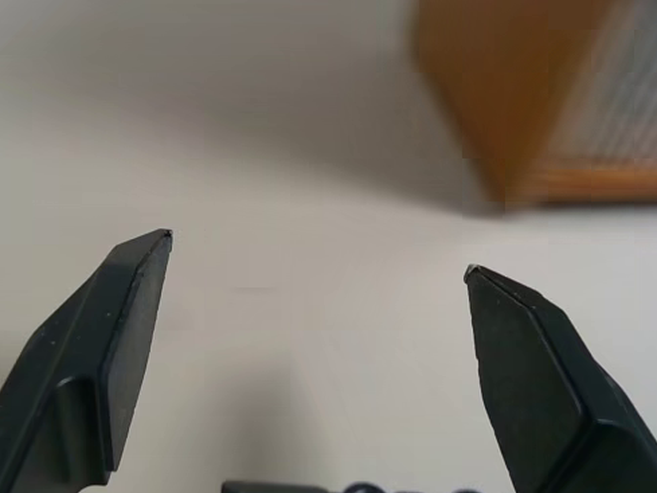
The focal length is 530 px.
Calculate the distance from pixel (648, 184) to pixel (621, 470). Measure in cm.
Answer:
16.1
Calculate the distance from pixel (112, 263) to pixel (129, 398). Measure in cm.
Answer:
2.1
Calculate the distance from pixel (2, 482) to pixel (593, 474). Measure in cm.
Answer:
7.4
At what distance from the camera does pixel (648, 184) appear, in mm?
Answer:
201
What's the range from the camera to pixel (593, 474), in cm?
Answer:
7.5
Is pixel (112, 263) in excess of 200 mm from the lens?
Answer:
No
